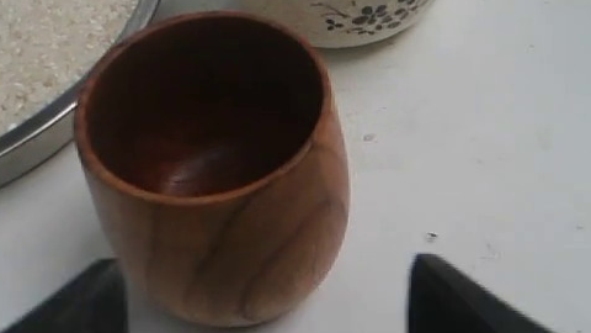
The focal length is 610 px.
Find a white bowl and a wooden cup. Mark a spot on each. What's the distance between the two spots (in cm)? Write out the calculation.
White bowl: at (334, 16), depth ≈ 22.7 cm
Wooden cup: at (211, 139), depth ≈ 20.3 cm
Difference in the image plane ≈ 6.5 cm
Depth difference = 22.7 − 20.3 = 2.4 cm
Distance = √(difference in the image plane² + depth difference²) = √(6.5² + 2.4²) = 6.9 cm
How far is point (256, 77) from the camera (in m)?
0.18
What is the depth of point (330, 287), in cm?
20.3
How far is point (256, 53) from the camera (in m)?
0.18
